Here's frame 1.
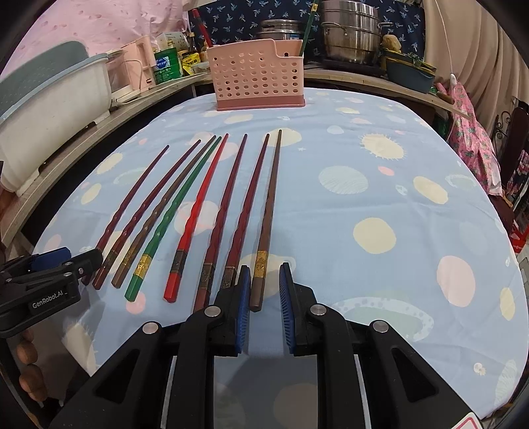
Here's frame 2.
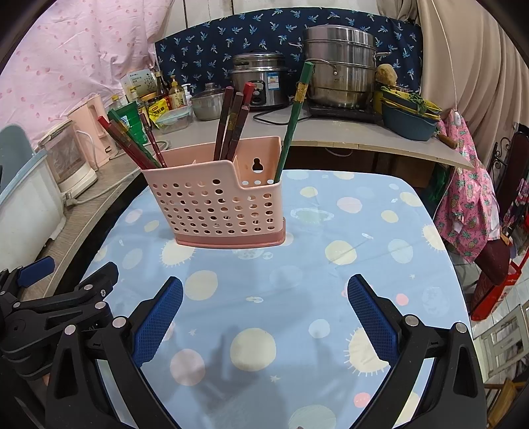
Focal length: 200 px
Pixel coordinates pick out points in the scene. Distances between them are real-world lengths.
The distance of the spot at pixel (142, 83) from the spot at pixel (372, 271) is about 124cm.
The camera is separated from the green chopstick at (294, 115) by 17cm.
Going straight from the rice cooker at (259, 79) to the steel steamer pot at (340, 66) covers 31cm.
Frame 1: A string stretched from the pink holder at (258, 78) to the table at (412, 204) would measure 34cm.
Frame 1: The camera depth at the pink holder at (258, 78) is 32cm.
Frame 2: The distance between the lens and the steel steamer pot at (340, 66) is 49cm.
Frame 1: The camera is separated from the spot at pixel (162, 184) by 21cm.
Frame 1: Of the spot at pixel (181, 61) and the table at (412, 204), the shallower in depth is the table at (412, 204).
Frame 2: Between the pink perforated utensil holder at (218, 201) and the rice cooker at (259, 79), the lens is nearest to the pink perforated utensil holder.
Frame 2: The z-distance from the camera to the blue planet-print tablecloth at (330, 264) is 27cm.
